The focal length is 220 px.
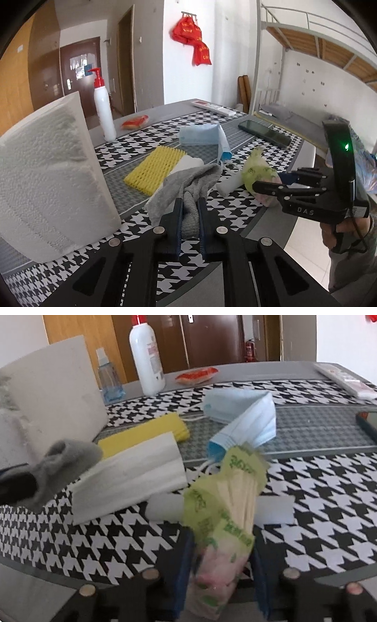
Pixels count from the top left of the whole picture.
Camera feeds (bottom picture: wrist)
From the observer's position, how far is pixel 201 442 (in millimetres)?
234

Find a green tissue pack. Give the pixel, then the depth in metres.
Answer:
[227,516], 0.097 metres

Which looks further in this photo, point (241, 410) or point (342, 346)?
point (342, 346)

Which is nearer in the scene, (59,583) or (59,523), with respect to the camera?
(59,583)

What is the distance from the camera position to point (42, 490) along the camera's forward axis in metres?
0.131

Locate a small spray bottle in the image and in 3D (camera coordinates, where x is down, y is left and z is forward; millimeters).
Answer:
(108, 378), at (-192, 178, 418)

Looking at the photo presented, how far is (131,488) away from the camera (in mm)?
186

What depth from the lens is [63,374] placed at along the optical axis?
232 mm

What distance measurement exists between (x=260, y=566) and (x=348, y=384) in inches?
13.96

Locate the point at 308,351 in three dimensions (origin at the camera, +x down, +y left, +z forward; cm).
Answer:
(-79.5, -76.2, 111.2)

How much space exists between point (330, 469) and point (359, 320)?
1425mm

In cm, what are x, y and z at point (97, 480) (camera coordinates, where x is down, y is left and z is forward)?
(1.1, 8.8, 19.5)

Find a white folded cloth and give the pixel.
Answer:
(134, 481)

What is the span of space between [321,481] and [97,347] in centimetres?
158.3

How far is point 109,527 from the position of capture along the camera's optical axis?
0.167 meters

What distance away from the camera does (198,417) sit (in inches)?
11.03

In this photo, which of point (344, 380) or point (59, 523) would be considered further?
point (344, 380)

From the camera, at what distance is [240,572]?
0.090 metres

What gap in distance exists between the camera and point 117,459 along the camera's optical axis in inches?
8.16

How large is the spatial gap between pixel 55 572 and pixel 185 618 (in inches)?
4.60
